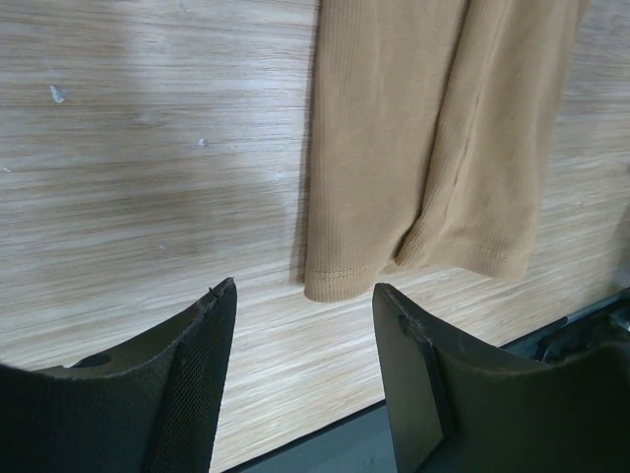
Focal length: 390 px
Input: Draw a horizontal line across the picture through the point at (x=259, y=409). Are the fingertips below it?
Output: no
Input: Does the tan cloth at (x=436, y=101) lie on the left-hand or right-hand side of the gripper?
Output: right
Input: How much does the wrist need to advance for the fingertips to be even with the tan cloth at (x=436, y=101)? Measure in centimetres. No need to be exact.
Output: 9
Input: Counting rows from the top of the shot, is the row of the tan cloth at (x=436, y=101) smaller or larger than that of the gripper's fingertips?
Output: smaller
